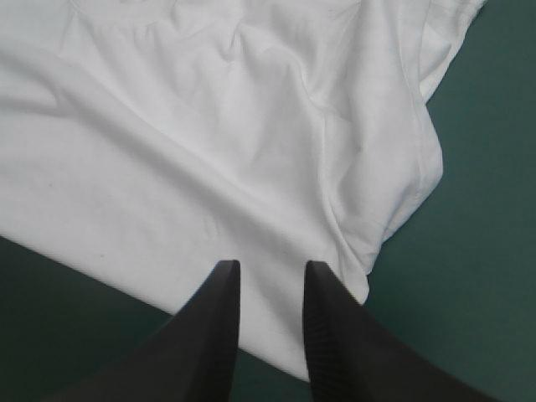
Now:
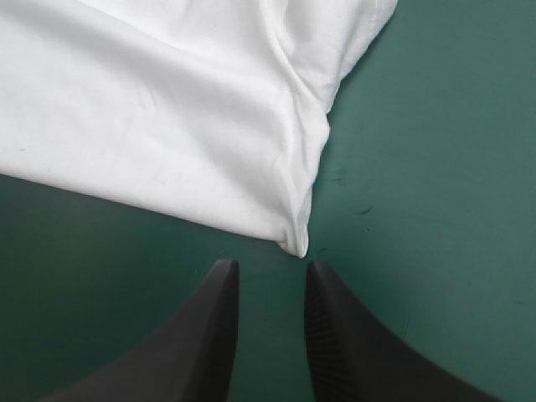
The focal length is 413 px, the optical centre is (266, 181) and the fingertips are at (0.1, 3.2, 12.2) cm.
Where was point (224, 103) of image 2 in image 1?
[277, 248]
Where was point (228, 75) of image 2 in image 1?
[284, 224]
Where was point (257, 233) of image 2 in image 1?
[294, 371]
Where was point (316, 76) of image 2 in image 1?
[362, 245]
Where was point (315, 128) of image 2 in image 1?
[356, 289]
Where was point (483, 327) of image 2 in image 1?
out of view
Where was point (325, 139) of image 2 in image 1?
[364, 300]
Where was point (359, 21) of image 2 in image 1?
[404, 200]
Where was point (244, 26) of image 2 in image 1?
[302, 184]
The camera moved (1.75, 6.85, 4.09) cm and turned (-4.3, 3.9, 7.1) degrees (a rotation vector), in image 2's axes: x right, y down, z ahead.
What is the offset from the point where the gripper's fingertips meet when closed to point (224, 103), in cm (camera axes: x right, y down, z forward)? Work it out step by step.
Match in image 1: (277, 248)
Lens distortion: small
Without the rotation = (277, 248) rotated by (4.3, -3.9, -7.1) degrees = (255, 216)
Parallax in y = 216 - 103 = 113 px
Pixels from centre = 216 - 181 = 35 px
Depth = (focal length * move down - pixels from centre * move ahead) / parallax = (413 * 6.85 - 35 * 4.09) / 113 = (2829.05 - 143.15) / 113 = 2685.9 / 113 = 23.8 cm
Right of the camera = (x - centre x) * depth / focal length = (224 - 266) * 23.8 / 413 = -2.4 cm
Down from the camera = (y - centre y) * depth / focal length = (103 - 181) * 23.8 / 413 = -4.5 cm
Offset = (right, down, depth) - fingertips = (-2.4, -4.5, 23.8) - (0.1, 3.2, 12.2) = (-2.5, -7.7, 11.6) cm
Would the fingertips close on that exact spot? no
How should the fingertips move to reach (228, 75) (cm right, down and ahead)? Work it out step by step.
Match in image 1: (284, 224)
Lens distortion: small
Without the rotation = (284, 224) rotated by (4.3, -3.9, -7.1) degrees = (259, 192)
Parallax in y = 192 - 75 = 117 px
Pixels from centre = 192 - 181 = 11 px
Depth = (focal length * move down - pixels from centre * move ahead) / parallax = (413 * 6.85 - 11 * 4.09) / 117 = (2829.05 - 44.99) / 117 = 2784.06 / 117 = 23.8 cm
Right of the camera = (x - centre x) * depth / focal length = (228 - 266) * 23.8 / 413 = -2.2 cm
Down from the camera = (y - centre y) * depth / focal length = (75 - 181) * 23.8 / 413 = -6.1 cm
Offset = (right, down, depth) - fingertips = (-2.2, -6.1, 23.8) - (0.1, 3.2, 12.2) = (-2.3, -9.3, 11.6) cm
Would the fingertips close on that exact spot? no
